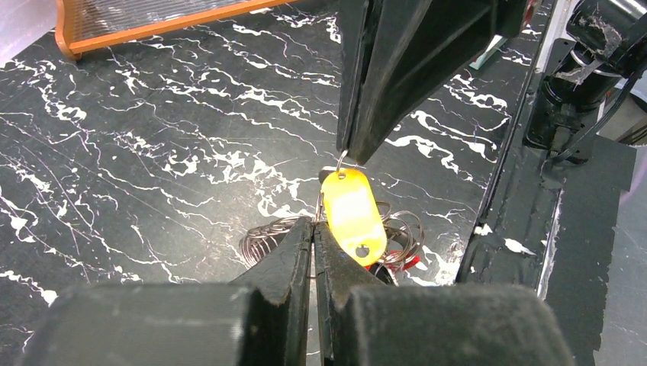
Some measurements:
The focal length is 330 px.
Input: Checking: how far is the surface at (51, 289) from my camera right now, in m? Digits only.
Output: 0.331
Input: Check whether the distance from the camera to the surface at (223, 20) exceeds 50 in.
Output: no
